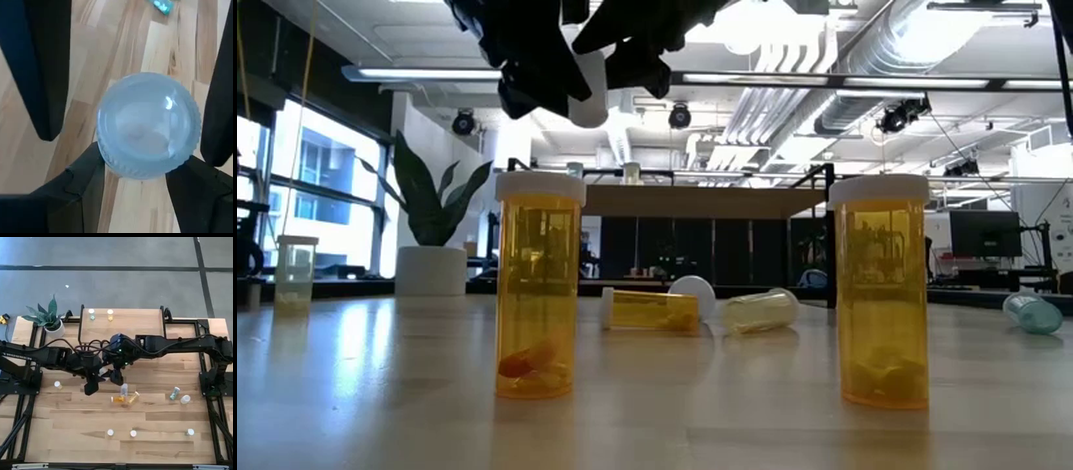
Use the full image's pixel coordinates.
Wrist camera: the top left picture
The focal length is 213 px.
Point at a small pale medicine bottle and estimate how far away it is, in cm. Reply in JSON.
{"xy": [147, 125], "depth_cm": 7.5}
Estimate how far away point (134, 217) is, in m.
0.265
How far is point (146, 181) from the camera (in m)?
0.280
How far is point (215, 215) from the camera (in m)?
0.060
